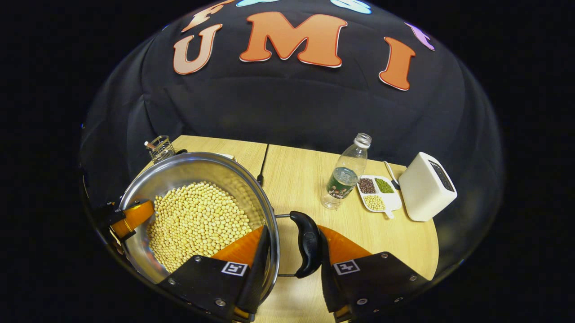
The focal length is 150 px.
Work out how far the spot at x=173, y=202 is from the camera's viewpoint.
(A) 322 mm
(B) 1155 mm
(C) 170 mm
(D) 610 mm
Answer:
(C)
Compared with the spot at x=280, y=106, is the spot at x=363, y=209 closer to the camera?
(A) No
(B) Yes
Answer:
(B)
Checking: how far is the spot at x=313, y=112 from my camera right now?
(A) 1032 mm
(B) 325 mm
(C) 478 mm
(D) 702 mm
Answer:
(C)
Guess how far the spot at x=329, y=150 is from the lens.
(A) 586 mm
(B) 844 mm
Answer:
(A)
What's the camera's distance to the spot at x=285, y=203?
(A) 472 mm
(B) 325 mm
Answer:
(B)
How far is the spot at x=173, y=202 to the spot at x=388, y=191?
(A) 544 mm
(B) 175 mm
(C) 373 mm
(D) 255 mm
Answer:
(A)
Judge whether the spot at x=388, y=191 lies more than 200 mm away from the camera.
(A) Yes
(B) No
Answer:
(A)
